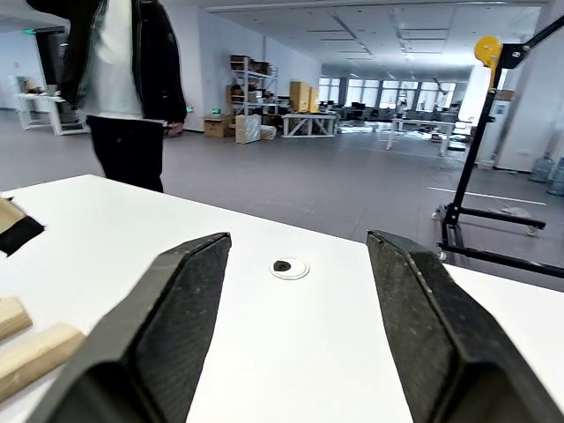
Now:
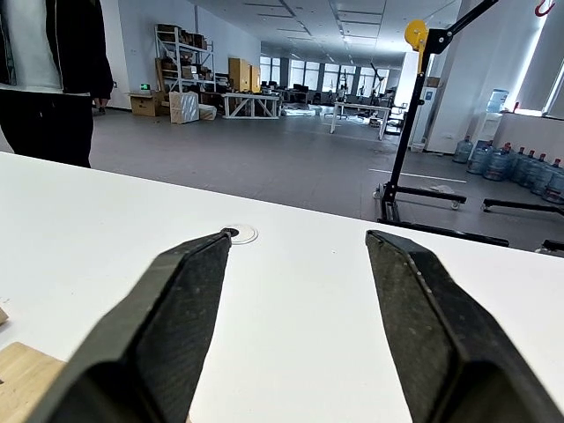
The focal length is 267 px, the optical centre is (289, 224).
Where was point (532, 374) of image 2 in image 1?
on the gripper
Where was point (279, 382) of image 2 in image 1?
out of view
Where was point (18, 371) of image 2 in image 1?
hidden
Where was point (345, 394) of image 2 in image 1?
out of view
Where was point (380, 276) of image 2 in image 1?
on the gripper
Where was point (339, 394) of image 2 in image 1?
out of view
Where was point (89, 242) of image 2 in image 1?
hidden
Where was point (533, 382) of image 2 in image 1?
on the gripper
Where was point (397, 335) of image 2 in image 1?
on the gripper
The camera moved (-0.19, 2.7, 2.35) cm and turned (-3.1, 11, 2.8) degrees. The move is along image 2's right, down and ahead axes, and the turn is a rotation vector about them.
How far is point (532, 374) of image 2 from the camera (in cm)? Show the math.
In image 1: it moves with the camera, so can't triangulate
Estimated depth ≈ 4.8 cm
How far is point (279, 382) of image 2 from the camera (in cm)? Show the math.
In image 1: out of view, so can't triangulate
Estimated depth ≈ 20.2 cm
